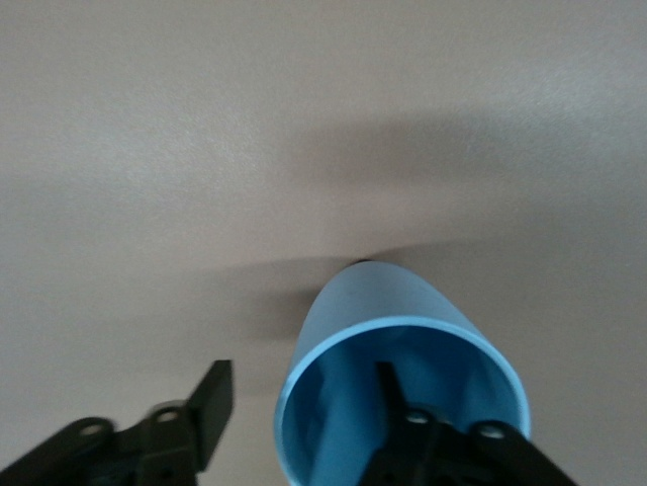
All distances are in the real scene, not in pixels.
[request] Judging from the image, how far is the spot at x=158, y=132 from the spot at x=136, y=160?
[reply] 1.8 cm.
[request] I need to know which is nearer the camera, the spot at x=55, y=56 or the spot at x=129, y=355.
[reply] The spot at x=55, y=56.
[request] If I'm looking through this camera, how far away is the spot at x=529, y=224?
[reply] 20.2 cm.
[request] Report the depth value at the spot at x=96, y=464.
[reply] 10.1 cm.
[request] If you measured straight from the spot at x=529, y=224 to the spot at x=96, y=464 with a ruler, what would you get?
[reply] 20.5 cm.
[request] How far is the spot at x=129, y=355 located from the spot at x=70, y=219?
[reply] 8.0 cm.
[request] Need depth of the spot at x=158, y=132 from the camera.
[reply] 19.0 cm.
[request] Estimate the distance from the camera to the spot at x=70, y=219.
[reply] 20.0 cm.
